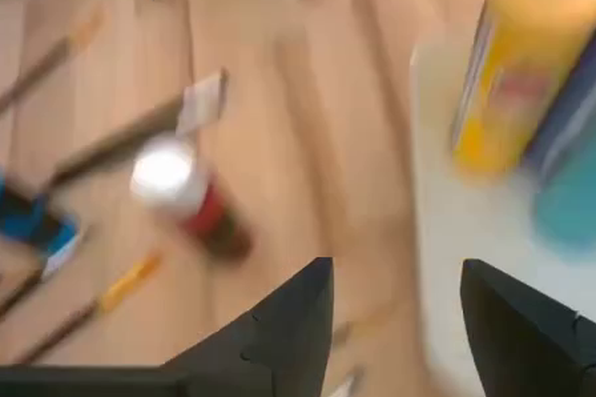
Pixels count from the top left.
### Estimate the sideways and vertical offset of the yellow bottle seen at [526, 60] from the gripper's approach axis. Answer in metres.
right 0.062 metres, up 0.056 metres

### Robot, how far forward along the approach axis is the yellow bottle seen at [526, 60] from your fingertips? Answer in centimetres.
11.0 centimetres

